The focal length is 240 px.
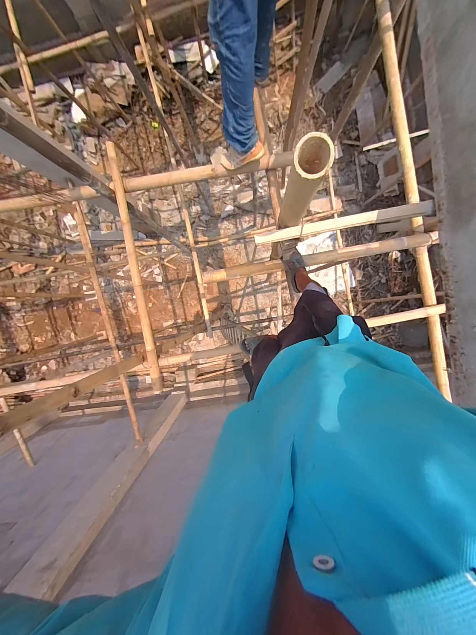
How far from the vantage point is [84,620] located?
27.1cm

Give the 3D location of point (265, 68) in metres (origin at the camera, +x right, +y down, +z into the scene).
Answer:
(0.140, -1.283, 1.230)

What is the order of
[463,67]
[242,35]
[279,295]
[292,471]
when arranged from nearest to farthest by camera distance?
[292,471] < [463,67] < [242,35] < [279,295]

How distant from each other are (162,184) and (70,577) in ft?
9.496

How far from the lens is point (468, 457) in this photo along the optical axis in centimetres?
15.8

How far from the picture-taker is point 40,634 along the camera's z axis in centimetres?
27.2

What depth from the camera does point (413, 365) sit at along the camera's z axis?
0.365 metres

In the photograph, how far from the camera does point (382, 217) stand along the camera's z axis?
676 mm

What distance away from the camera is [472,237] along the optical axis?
538 millimetres

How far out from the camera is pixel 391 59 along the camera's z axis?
4.250ft

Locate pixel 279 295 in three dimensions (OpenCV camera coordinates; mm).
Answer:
(500, -267, 2890)

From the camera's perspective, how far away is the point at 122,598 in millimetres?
272

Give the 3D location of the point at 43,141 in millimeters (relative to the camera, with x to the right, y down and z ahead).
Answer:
(-714, -645, 877)

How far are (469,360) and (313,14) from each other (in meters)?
2.456

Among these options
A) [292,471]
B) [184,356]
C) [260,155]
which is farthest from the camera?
[184,356]

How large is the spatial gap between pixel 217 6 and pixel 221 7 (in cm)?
1.6

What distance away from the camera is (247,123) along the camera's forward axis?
106.8cm

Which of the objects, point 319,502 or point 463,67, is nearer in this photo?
point 319,502

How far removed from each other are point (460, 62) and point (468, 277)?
17.94 inches

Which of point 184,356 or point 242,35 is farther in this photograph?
point 184,356

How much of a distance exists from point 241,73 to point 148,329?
1243 mm

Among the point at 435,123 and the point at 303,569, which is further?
the point at 435,123

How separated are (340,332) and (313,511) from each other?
354 millimetres
